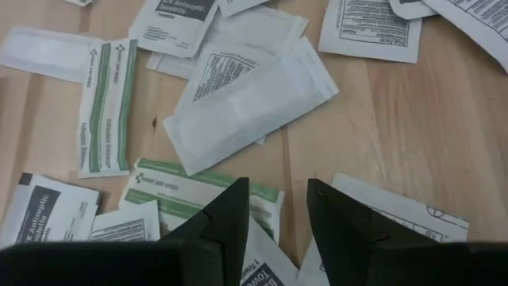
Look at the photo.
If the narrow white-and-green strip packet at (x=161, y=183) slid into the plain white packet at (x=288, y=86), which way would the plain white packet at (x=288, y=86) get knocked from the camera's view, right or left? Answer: right
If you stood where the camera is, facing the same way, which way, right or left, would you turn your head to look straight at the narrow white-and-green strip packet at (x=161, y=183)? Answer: left
